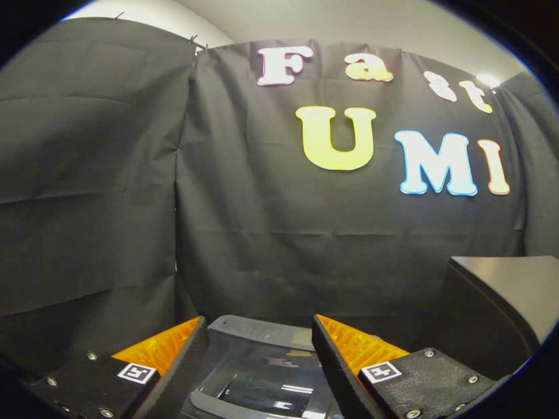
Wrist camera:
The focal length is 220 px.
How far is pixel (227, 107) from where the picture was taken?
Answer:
0.663 meters
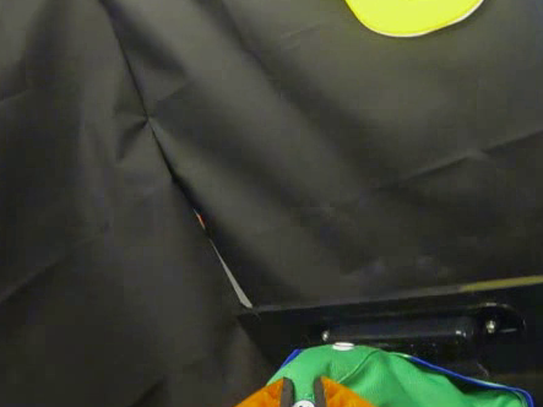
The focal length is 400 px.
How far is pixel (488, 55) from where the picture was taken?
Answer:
0.616 meters
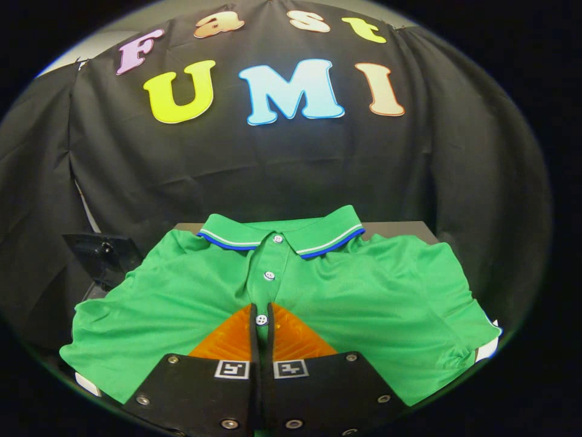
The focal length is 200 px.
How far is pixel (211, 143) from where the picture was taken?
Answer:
0.676 meters
